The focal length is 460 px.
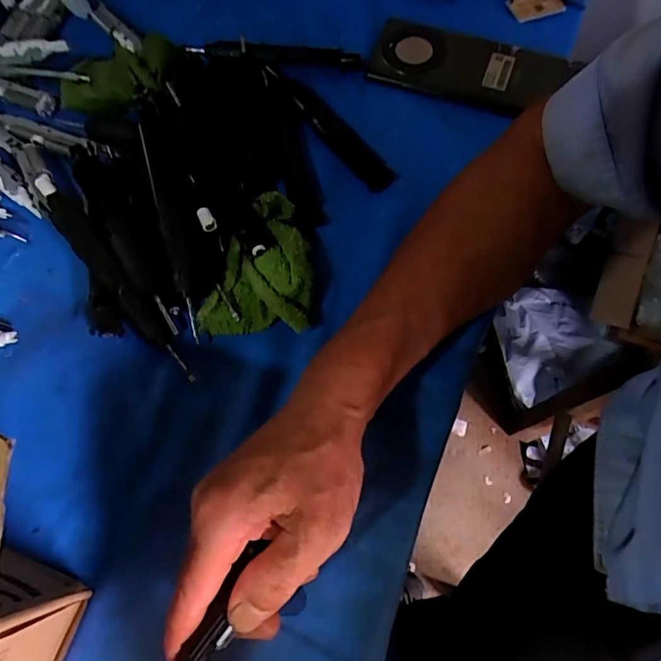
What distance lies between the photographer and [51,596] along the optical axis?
24.3 centimetres

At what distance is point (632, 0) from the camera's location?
2.237 ft

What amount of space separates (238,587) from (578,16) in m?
0.54

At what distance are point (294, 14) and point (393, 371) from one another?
1.310ft

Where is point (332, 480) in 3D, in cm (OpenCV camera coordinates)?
(0.1, 7.5, 23.1)

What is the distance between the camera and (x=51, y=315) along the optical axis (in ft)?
1.13

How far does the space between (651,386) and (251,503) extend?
0.34 metres

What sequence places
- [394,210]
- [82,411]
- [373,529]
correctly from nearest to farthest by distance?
[373,529]
[82,411]
[394,210]

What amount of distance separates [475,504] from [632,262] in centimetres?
51.7

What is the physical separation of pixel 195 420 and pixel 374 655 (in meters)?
0.18

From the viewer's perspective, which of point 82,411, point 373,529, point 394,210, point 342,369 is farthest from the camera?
point 394,210

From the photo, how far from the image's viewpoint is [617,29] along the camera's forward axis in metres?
0.68

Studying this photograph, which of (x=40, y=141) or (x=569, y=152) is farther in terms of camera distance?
(x=40, y=141)

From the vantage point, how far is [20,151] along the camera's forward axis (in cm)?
37.4

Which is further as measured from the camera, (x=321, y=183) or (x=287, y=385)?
(x=321, y=183)

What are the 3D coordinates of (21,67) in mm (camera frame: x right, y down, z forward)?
(-264, -225, 395)

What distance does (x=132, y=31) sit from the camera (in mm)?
414

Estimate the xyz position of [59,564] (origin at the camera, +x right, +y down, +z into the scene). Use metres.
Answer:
(-0.166, 0.143, 0.283)

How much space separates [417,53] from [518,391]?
2.280ft

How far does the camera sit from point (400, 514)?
0.949 feet

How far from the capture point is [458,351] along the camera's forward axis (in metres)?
0.32

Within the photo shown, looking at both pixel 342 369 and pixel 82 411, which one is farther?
pixel 82 411

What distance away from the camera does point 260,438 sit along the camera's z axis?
0.25 m
